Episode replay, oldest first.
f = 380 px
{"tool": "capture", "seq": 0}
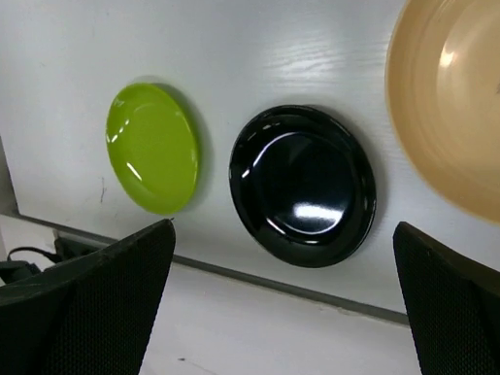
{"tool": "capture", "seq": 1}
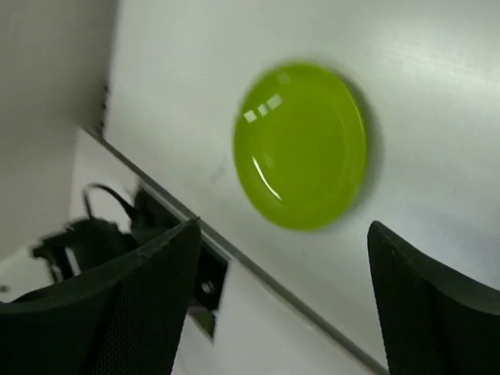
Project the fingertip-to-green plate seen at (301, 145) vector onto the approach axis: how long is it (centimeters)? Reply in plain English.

That'd be 16.5 centimeters.

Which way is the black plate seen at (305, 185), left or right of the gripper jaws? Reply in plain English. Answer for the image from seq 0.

From what I can see, right.

